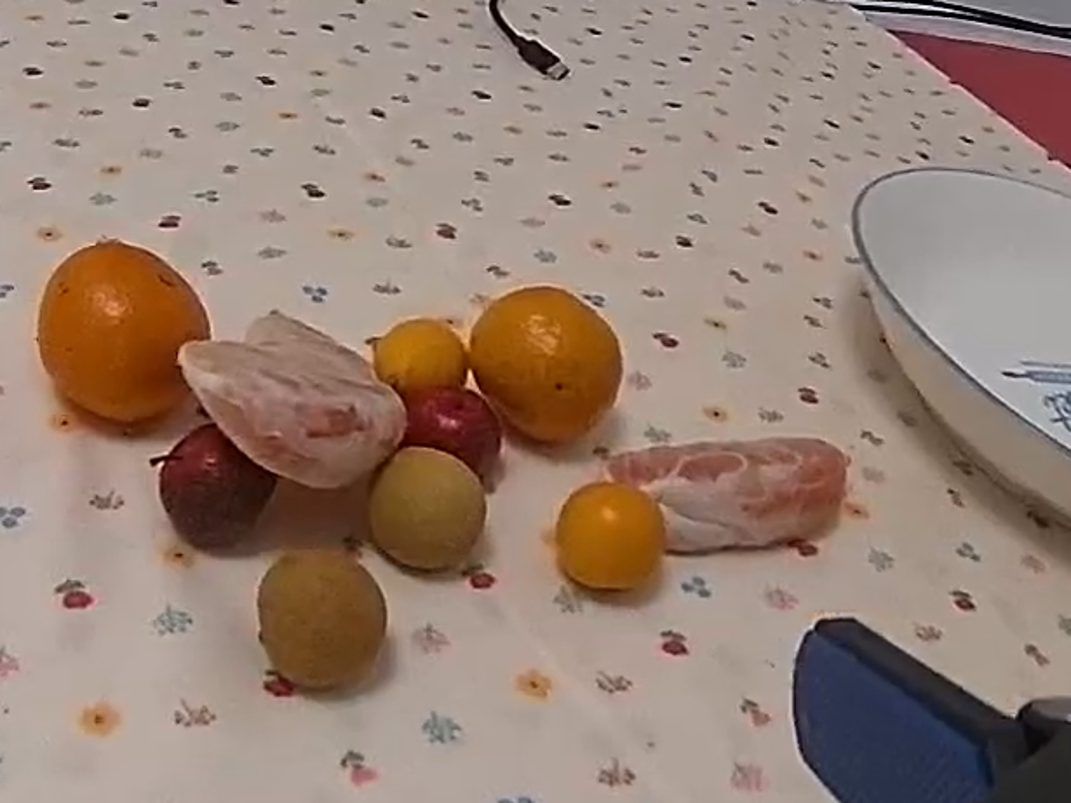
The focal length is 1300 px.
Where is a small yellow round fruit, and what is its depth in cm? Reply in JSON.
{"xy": [610, 532], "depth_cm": 27.7}
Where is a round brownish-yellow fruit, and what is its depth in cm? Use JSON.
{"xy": [319, 603], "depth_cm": 24.1}
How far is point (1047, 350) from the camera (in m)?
0.414
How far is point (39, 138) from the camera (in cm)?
41.5
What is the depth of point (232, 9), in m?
0.547
